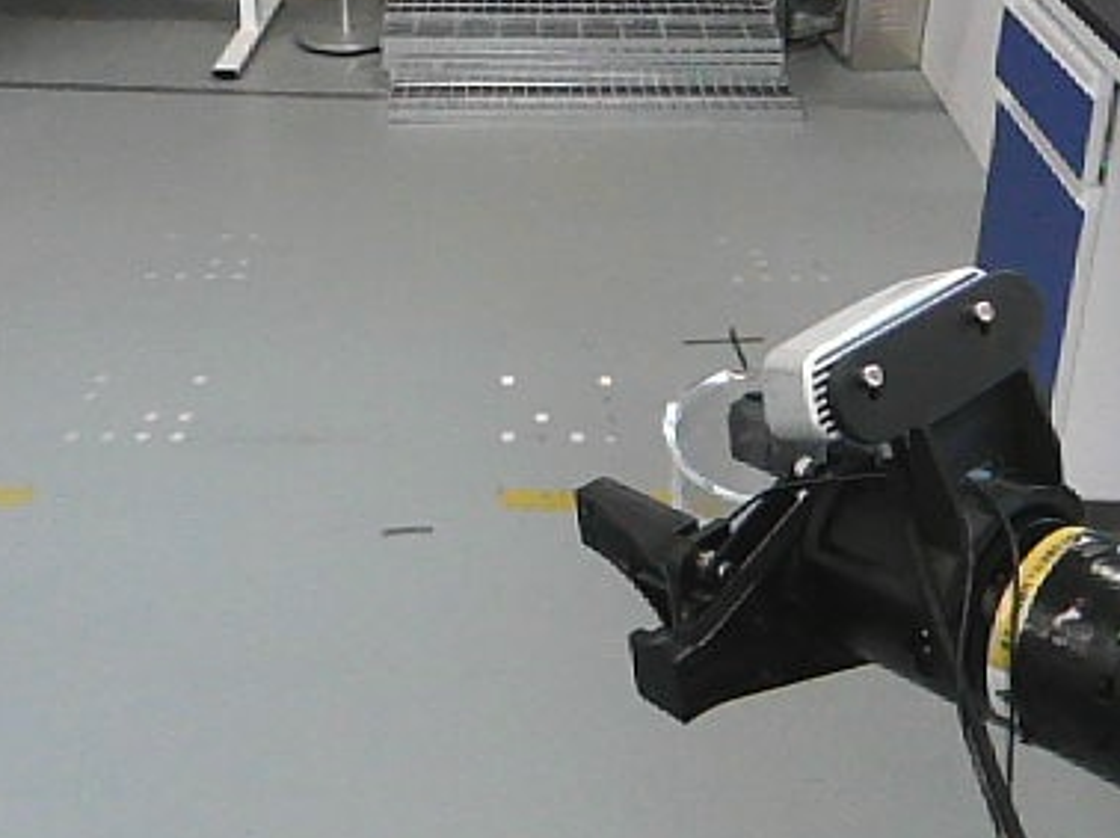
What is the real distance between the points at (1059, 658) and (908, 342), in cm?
8.5
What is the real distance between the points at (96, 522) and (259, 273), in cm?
70.5
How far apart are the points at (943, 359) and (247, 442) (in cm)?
195.0
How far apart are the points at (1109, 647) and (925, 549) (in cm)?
5.0
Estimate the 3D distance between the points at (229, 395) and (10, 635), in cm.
62.3
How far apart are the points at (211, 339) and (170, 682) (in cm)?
75.9
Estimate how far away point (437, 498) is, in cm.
208.8
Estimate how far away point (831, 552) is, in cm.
40.6
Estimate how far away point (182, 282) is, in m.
2.703
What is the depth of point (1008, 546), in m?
0.383
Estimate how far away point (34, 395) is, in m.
2.323
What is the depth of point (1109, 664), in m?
0.347
